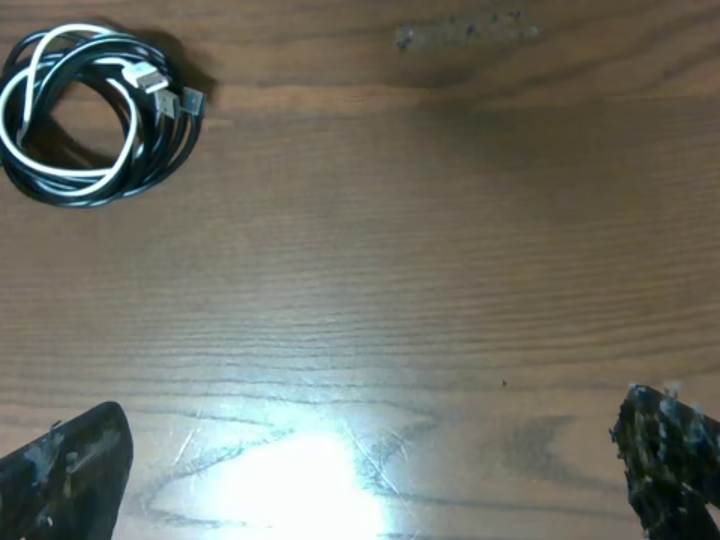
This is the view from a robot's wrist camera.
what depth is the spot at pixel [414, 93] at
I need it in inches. 10.9 in
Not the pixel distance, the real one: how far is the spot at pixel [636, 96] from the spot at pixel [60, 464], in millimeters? 311 mm
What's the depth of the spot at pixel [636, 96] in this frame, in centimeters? 27.3 cm
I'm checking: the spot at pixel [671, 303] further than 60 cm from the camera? No
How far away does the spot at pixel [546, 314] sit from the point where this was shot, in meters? 0.278 m
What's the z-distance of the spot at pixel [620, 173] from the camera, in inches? 10.8 in
